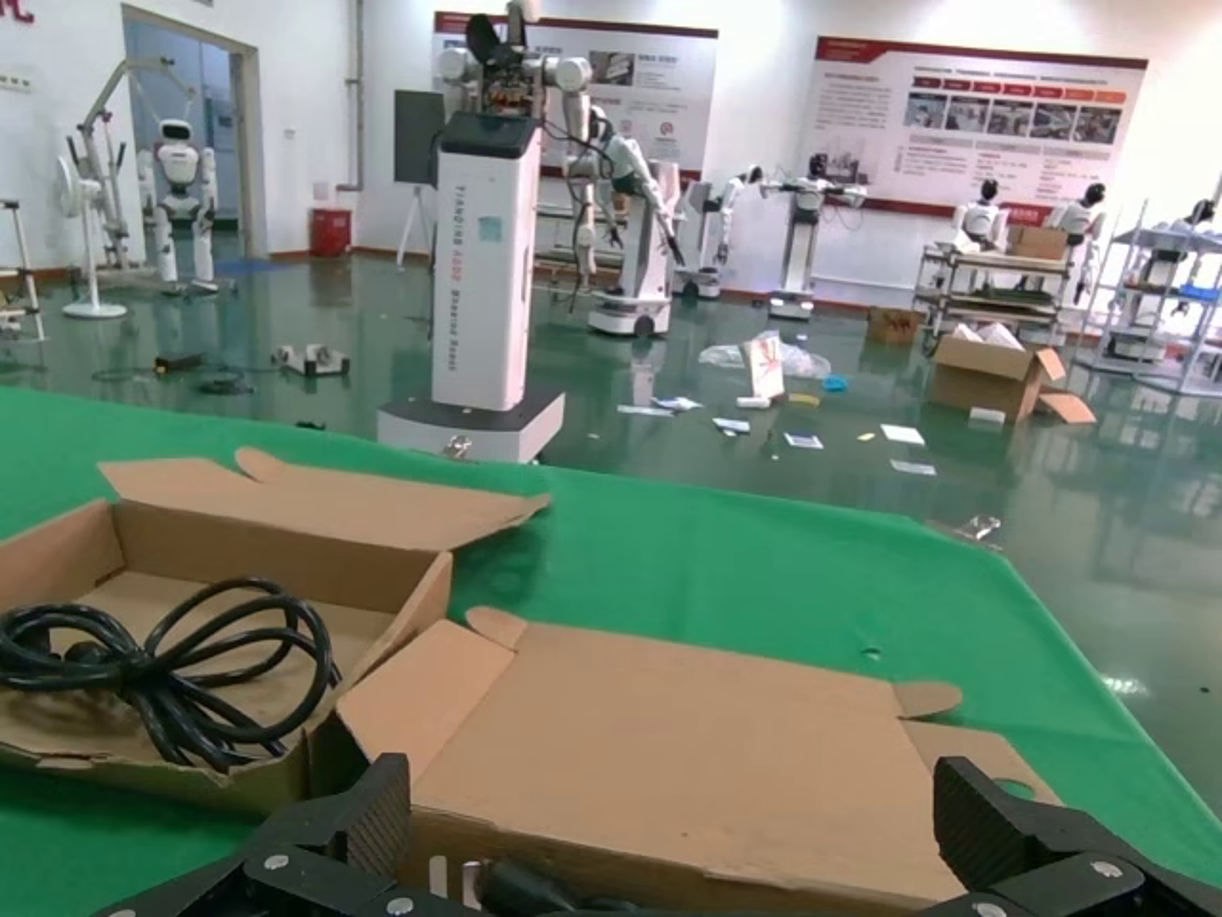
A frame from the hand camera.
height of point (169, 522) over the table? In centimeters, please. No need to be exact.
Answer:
4
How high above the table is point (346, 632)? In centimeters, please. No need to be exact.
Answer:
0
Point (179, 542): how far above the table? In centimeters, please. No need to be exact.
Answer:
3
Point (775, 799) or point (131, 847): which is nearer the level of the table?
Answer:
point (131, 847)
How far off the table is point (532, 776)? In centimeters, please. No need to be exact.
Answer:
4
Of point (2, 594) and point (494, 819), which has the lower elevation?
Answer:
point (2, 594)
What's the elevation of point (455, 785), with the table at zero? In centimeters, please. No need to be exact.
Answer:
5
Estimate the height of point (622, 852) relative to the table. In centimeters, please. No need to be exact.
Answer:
5
